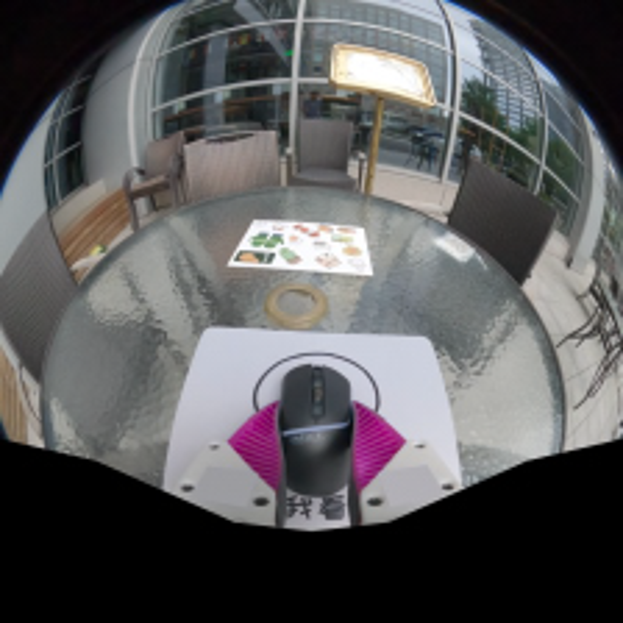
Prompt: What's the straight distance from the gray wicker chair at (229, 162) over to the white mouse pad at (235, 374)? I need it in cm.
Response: 117.1

